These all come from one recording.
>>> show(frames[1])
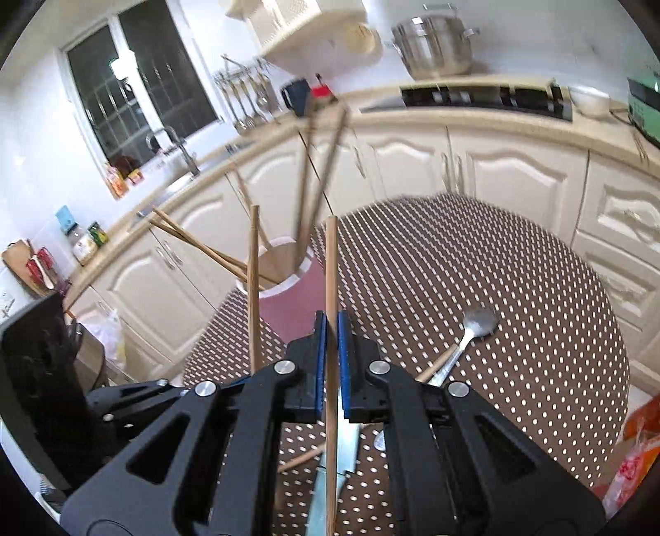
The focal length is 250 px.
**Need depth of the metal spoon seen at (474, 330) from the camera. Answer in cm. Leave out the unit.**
21

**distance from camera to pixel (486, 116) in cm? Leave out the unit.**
47

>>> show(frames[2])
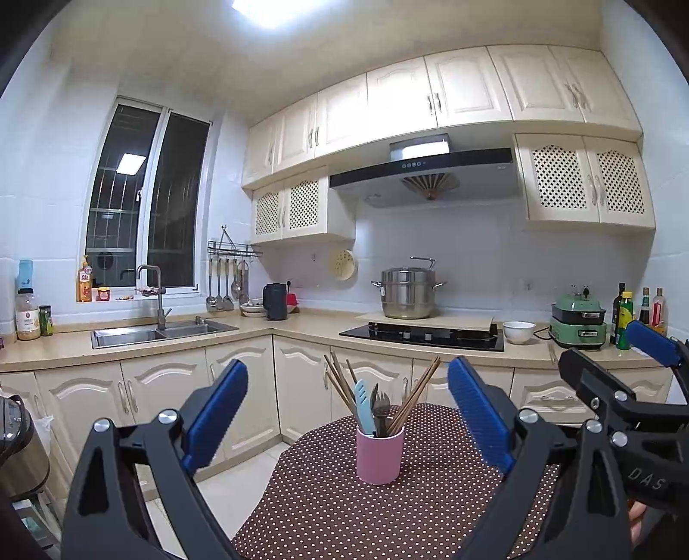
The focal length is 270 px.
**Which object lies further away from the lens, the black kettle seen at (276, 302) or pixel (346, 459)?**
black kettle seen at (276, 302)

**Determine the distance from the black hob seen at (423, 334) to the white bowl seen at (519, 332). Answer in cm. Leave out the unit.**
43

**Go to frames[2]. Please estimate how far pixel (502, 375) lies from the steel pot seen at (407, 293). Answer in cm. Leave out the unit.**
60

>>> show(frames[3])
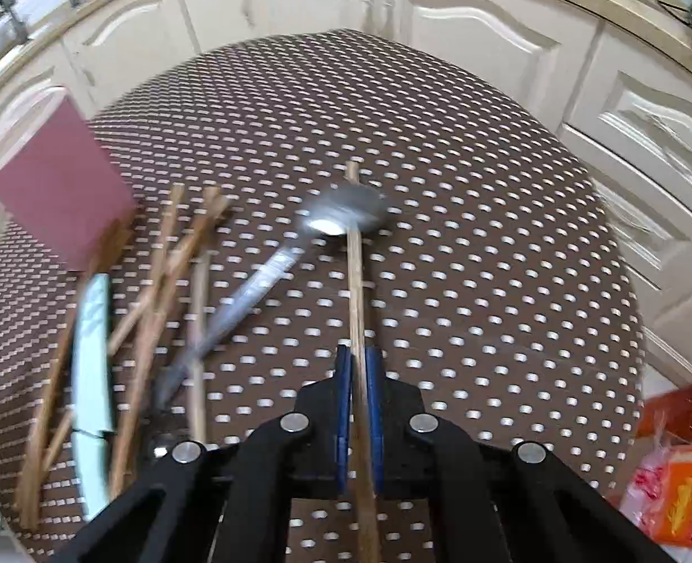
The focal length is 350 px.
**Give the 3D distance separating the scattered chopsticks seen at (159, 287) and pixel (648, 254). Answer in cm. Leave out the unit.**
94

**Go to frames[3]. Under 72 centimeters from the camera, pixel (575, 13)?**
Yes.

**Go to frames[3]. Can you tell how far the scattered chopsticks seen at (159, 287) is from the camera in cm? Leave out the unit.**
21

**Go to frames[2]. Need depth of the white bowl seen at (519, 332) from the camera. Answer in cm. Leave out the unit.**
93

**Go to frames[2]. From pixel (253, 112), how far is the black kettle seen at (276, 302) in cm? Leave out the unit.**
152

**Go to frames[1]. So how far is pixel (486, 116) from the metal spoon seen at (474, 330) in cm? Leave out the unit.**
54

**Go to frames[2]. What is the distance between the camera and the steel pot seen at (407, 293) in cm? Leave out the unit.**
125

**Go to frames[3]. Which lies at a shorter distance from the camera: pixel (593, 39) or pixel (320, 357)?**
pixel (320, 357)

